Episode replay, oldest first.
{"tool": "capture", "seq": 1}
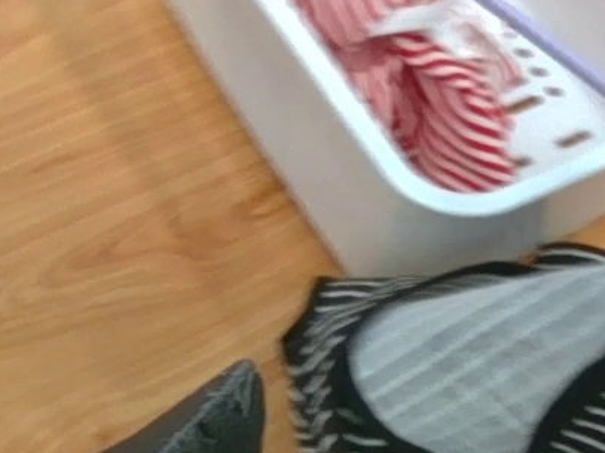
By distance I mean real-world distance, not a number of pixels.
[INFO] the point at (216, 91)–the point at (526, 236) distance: 23.2 cm
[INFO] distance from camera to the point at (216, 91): 64.3 cm
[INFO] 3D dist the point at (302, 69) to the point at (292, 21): 2.5 cm
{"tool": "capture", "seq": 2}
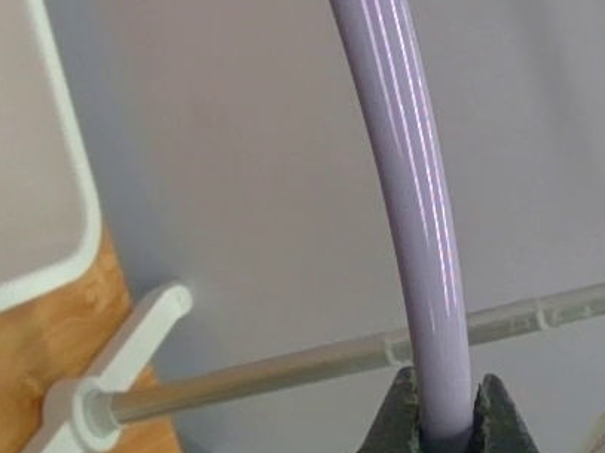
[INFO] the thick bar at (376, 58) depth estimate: 10.1 cm
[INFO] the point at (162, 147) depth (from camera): 86.1 cm
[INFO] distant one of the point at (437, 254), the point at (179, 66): the point at (179, 66)
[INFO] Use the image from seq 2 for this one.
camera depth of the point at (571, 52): 74.0 cm
